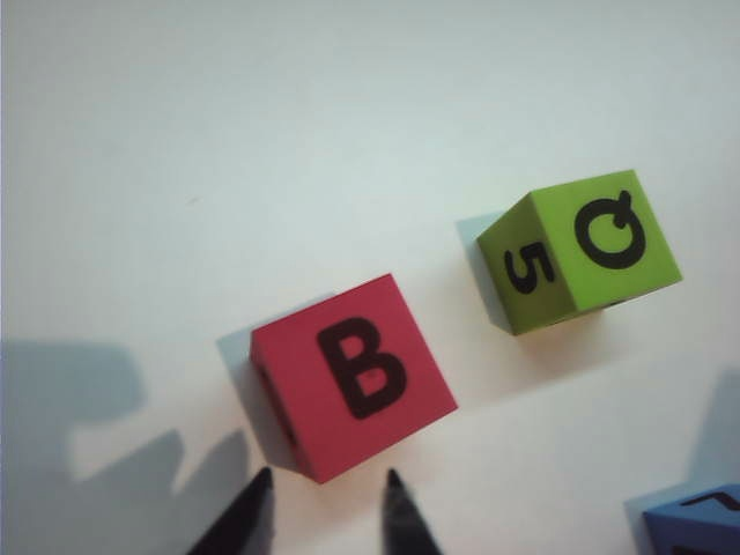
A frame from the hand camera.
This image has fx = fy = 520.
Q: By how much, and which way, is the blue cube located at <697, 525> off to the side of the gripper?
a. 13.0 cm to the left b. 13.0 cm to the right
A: b
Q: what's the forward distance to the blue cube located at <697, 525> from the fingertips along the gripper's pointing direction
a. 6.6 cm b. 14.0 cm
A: a
